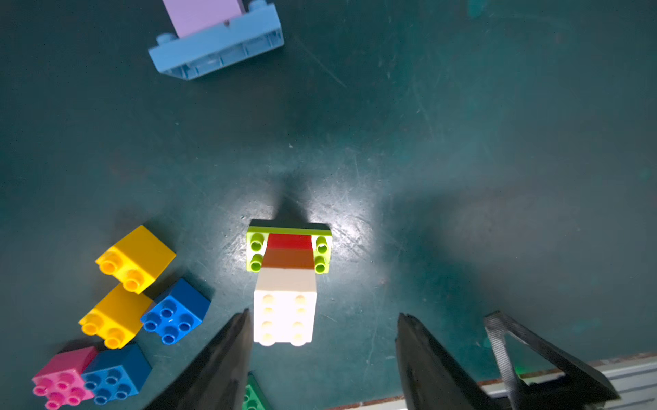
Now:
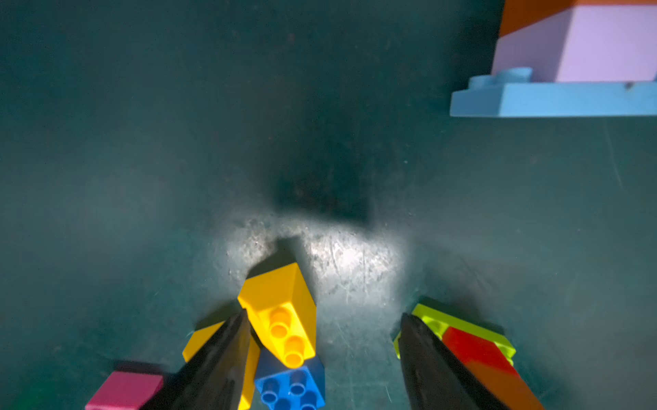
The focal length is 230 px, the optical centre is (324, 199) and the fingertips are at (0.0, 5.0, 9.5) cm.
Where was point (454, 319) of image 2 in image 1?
[275, 229]
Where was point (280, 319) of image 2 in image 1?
[109, 259]
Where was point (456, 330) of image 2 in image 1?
[277, 234]
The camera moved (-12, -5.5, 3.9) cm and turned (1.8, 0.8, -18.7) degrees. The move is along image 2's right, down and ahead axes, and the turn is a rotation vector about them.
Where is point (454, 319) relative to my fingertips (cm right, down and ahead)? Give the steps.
Match in image 1: (275, 229)
Lens distortion: small
Corrected for the turn = (275, 229) rotated by (-1.8, -0.8, 18.7) degrees = (263, 218)
Disparity in x = 263 − 454 = -191 px
Pixels from centre = 263 − 324 = -61 px
Depth = (focal length × move right − pixels from centre × move ahead) ÷ disparity = (230 × (-12) − (-61) × 3.9) ÷ (-191) = (-2760 − (-237.9)) ÷ (-191) = -2522.1 ÷ (-191) = 13.2 cm
Right of the camera ≈ 7.5 cm
Down from the camera ≈ 6.5 cm
Offset = (right, down, depth) − fingertips = (7.5, 6.5, 13.2) − (0.0, 5.0, 9.5) = (7.5, 1.5, 3.7) cm
Would closing now pinch that exact spot? no
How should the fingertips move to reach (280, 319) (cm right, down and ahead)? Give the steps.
Match in image 1: (109, 259)
Lens distortion: small
Corrected for the turn = (109, 259) rotated by (-1.8, -0.8, 18.7) degrees = (93, 193)
Disparity in x = 93 − 280 = -187 px
Pixels from centre = 93 − 324 = -231 px
Depth = (focal length × move right − pixels from centre × move ahead) ÷ disparity = (230 × (-12) − (-231) × 3.9) ÷ (-187) = (-2760 − (-900.9)) ÷ (-187) = -1859.1 ÷ (-187) = 9.9 cm
Right of the camera ≈ -1.9 cm
Down from the camera ≈ 4.9 cm
Offset = (right, down, depth) − fingertips = (-1.9, 4.9, 9.9) − (0.0, 5.0, 9.5) = (-1.9, -0.1, 0.4) cm
Would closing now pinch that exact spot? yes
